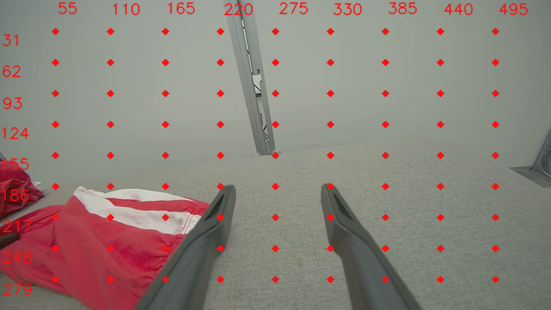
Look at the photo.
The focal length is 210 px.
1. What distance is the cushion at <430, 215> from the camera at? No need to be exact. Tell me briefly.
I'd say 234 mm.
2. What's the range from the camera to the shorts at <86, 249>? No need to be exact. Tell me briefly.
Roughly 199 mm from the viewpoint.
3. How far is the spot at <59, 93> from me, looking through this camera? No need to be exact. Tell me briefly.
About 644 mm.
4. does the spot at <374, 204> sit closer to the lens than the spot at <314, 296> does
no
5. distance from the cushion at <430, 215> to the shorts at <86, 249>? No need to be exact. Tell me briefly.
361 mm
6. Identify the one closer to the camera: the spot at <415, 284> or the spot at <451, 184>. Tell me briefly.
The spot at <415, 284> is closer.
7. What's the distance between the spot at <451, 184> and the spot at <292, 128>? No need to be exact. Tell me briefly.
Around 496 mm, point to point.
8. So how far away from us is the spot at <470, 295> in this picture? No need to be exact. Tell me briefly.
The spot at <470, 295> sits about 157 mm away.
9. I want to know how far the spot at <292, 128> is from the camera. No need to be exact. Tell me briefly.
711 mm or so.
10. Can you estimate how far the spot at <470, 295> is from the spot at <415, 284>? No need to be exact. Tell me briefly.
Estimated: 39 mm.
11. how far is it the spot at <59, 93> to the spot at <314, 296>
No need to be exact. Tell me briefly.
Roughly 931 mm in a straight line.
